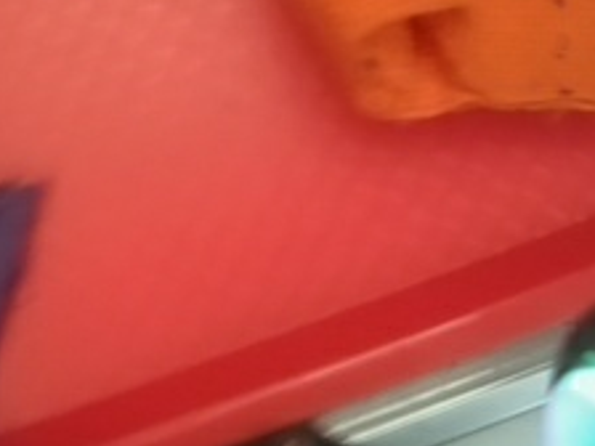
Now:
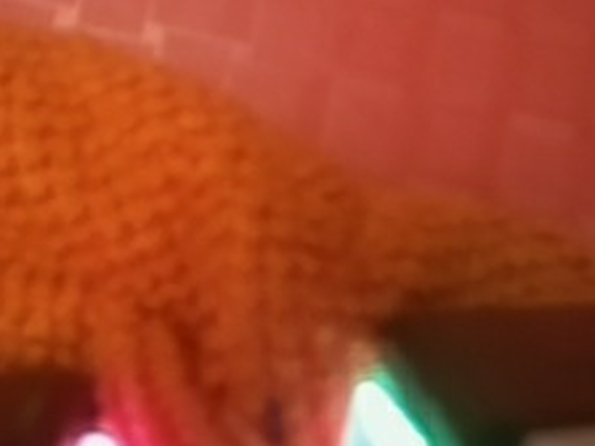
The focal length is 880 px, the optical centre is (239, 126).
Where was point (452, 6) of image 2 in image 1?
out of view
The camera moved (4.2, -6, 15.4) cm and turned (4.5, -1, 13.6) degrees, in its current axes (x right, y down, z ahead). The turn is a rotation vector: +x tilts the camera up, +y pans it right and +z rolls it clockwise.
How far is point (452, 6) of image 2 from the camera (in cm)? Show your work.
Match in image 1: out of view, so can't triangulate
Estimated depth: about 8.6 cm
